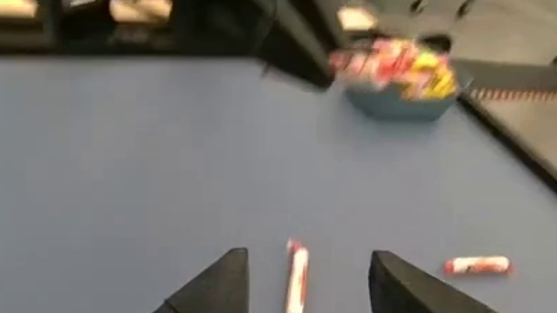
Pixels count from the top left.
What's farther from the viewpoint: the spot at [377, 167] or the spot at [281, 309]?
The spot at [377, 167].

what's the real distance the spot at [108, 207] to the spot at [76, 182]
4.0 cm.

Range to the spot at [108, 207]?
36.8 cm.

Let me know the depth of the spot at [523, 87].
303.0 cm.

How much depth separates the spot at [308, 15] from the spot at [538, 40]?
354.8 cm.

The spot at [76, 182] — depth?
38.1 cm.

